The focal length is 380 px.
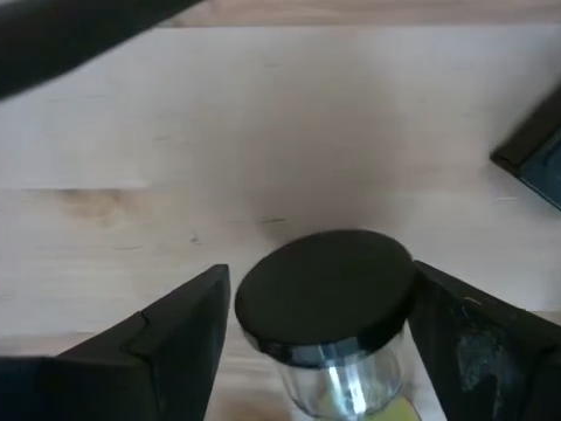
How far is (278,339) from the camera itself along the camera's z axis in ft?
0.27

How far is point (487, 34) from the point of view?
0.09 m

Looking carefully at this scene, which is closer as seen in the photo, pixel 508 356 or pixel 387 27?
pixel 508 356

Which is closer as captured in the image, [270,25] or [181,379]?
[181,379]

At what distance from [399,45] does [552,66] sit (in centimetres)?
3.9

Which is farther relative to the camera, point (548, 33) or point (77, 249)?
point (77, 249)

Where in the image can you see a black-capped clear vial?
[326,306]

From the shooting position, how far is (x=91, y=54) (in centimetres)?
9.7

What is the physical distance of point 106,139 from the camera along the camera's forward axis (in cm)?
10.7

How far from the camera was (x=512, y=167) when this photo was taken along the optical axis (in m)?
0.09

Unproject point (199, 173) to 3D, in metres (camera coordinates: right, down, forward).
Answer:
(-0.023, -0.011, 0.110)

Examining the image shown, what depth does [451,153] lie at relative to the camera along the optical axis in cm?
10.4

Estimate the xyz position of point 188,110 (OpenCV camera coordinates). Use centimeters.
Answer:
(-2.5, -2.7, 10.2)

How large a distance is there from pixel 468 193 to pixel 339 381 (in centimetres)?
6.4

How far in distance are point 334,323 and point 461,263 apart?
0.193 ft

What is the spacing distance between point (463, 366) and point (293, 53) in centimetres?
8.1

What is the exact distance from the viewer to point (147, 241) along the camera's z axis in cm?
12.1

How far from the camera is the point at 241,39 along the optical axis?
0.09 m
